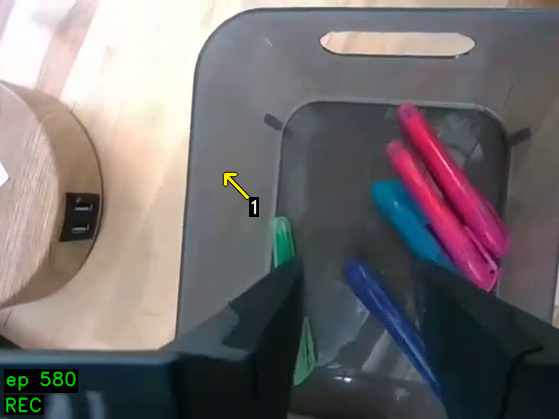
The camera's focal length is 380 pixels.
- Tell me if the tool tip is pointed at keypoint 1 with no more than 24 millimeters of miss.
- No.
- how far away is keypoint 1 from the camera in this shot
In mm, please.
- 158 millimeters.
